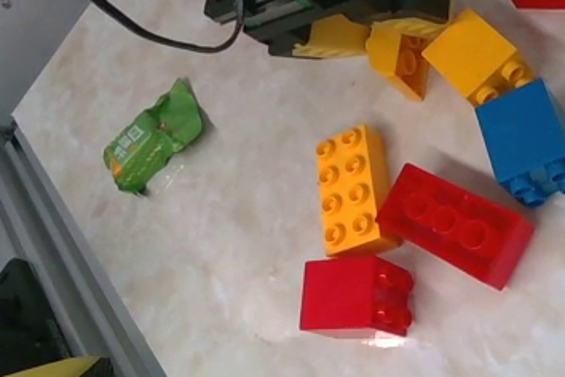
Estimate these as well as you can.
What's the end-to-end length of the longer red lego @ (454, 224)?
(1) 6.7 centimetres
(2) 12.1 centimetres

(1) 6.7 centimetres

Before I pick it up, is the longer red lego @ (454, 224) wider than 6 centimetres?
(1) Yes
(2) No

(2) No

which one closer to camera, the metal rail or the blue lego @ (530, 141)?
(1) the metal rail
(2) the blue lego

(2) the blue lego

Estimate how far from the lens the yellow lego @ (351, 189) is.
(1) 141.2 centimetres
(2) 31.0 centimetres
(3) 66.1 centimetres

(2) 31.0 centimetres

Depth reading at the longer red lego @ (454, 224)?
(1) 58.1 centimetres
(2) 27.1 centimetres

(2) 27.1 centimetres

